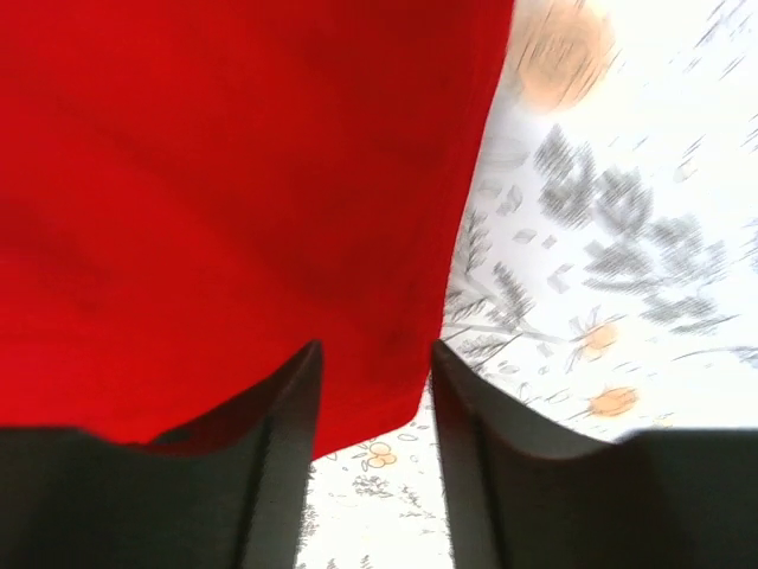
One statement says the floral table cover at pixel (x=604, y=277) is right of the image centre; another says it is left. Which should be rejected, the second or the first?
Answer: the second
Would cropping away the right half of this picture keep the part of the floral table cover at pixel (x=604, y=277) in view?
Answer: no
